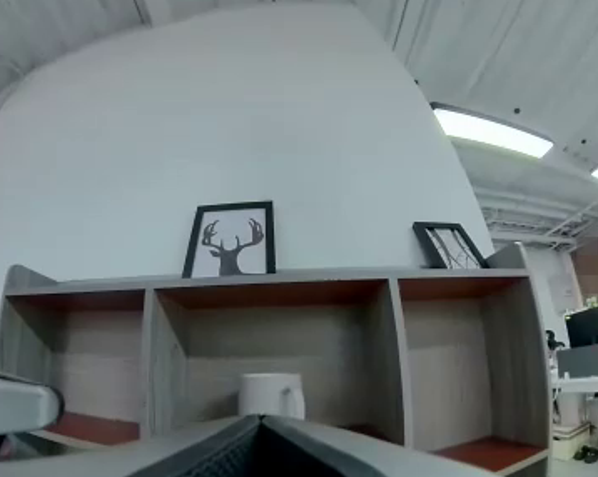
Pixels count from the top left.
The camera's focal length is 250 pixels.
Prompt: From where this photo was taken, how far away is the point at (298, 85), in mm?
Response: 730

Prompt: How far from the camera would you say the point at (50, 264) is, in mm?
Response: 418

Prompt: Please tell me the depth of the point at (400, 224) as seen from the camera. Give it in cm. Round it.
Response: 51

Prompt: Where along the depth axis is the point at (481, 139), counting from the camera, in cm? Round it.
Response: 161

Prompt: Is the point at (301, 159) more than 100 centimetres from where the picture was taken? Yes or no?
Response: no

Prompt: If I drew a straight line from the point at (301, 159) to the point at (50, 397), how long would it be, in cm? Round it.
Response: 58

